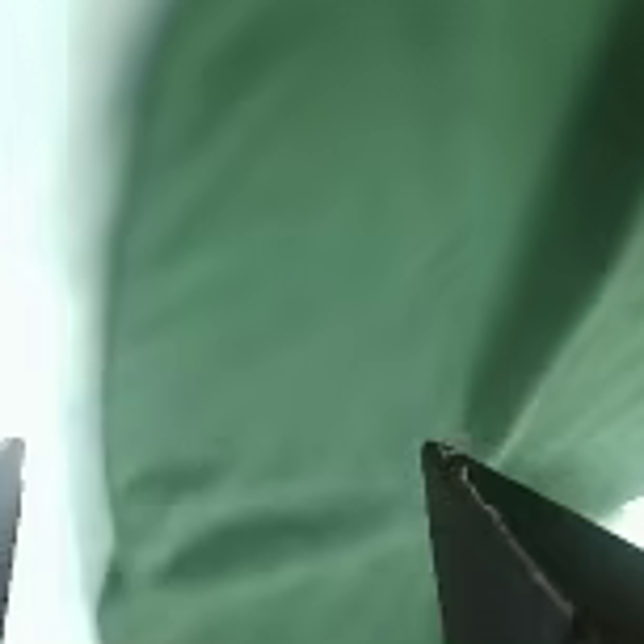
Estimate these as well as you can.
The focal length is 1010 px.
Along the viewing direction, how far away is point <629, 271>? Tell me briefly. 37.8cm, roughly.
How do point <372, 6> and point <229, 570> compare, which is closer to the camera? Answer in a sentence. That would be point <372, 6>.
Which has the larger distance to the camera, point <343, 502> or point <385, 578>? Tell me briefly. Point <385, 578>, by depth.
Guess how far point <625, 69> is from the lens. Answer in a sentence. I'd say 30.9cm.
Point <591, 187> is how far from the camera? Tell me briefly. Looks like 33.1cm.
